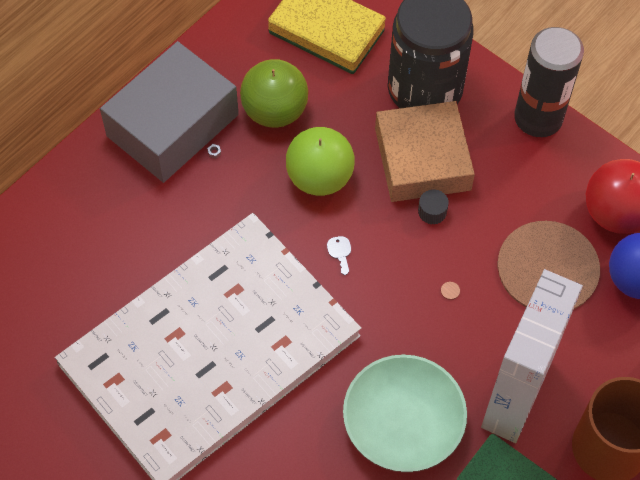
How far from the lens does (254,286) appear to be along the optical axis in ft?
4.49

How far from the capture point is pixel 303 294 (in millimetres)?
1363

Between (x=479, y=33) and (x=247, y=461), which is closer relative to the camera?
(x=247, y=461)

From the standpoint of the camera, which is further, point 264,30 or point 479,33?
point 479,33

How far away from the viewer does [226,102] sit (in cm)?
144.1

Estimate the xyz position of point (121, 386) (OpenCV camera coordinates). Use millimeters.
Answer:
(-191, 141, 1317)

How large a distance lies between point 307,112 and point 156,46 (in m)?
0.37

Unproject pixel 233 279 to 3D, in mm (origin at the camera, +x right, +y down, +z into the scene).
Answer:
(-86, 39, 1370)

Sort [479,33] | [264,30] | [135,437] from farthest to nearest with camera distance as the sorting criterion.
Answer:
[479,33] > [264,30] > [135,437]

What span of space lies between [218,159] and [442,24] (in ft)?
0.91

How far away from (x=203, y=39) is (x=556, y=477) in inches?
24.27

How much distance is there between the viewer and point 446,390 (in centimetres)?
132.3

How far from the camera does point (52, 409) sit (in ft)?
4.36

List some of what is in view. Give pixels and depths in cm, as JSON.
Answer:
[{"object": "coaster", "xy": [550, 254], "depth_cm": 140.4}, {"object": "key", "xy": [340, 251], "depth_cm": 140.6}]

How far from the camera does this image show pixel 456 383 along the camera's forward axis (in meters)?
1.32

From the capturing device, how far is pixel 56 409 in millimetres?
1328

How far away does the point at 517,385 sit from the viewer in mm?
1200

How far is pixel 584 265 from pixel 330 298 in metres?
0.26
